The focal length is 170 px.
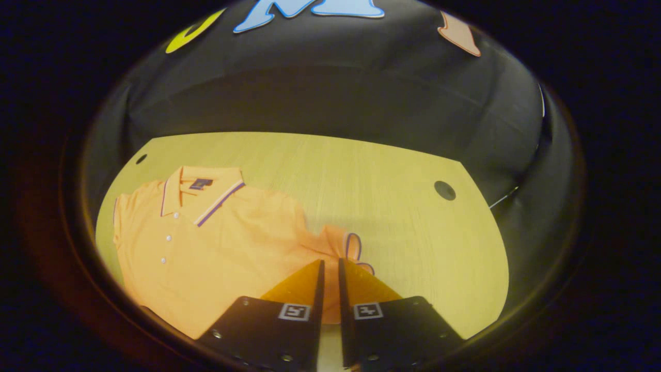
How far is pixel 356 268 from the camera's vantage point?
0.115 m

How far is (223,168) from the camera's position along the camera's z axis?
0.264 m

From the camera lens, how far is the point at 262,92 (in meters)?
0.293

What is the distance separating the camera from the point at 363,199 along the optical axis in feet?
0.774

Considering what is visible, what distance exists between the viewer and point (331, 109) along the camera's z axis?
12.96 inches

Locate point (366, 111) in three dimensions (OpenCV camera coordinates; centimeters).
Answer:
(8.0, -19.9, 32.8)

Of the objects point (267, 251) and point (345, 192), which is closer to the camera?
point (267, 251)

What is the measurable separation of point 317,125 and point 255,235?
0.304 metres

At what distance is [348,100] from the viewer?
31.0 cm

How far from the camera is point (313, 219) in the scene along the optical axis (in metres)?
0.202

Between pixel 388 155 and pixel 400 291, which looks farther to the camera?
pixel 388 155

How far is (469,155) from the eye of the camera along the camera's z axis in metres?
0.350

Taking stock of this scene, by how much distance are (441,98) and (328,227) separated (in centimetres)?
40.2

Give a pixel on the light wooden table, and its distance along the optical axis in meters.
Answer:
(361,170), 0.289 meters

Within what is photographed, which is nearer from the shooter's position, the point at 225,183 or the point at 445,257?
the point at 445,257

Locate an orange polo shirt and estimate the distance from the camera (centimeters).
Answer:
(217, 243), 16.4 centimeters

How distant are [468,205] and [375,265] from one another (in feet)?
0.788

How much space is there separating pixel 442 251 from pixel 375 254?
0.338ft

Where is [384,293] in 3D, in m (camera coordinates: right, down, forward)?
(0.032, 0.071, 0.079)
